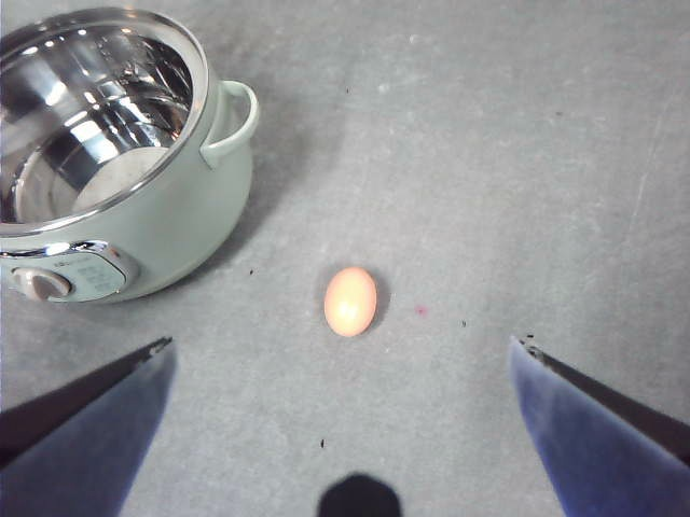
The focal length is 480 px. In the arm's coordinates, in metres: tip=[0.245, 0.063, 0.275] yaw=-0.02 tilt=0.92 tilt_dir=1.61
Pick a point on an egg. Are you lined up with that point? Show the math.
Egg: pixel (350, 301)
Spot straight below the gripper: (379, 475)
Error right in the picture ≈ -0.018 m
Error up in the picture ≈ 0.122 m
Picture right, in the arm's axes = (cos(yaw), sin(yaw)) = (cos(-0.02), sin(-0.02)) = (1.000, -0.020)
Picture up, in the arm's axes = (-sin(yaw), cos(yaw)) = (0.020, 1.000)
Move = error right × picture right + error up × picture up = -0.018 × (1.000, -0.020) + 0.122 × (0.020, 1.000) = (-0.016, 0.122) m
Target = tip + move = (0.245, 0.063) + (-0.016, 0.122) = (0.229, 0.185) m
Distance to move = √((-0.016)² + 0.122²) = 0.123 m
Lined up (within 0.02 m)? 0.123 ≥ 0.02, so no
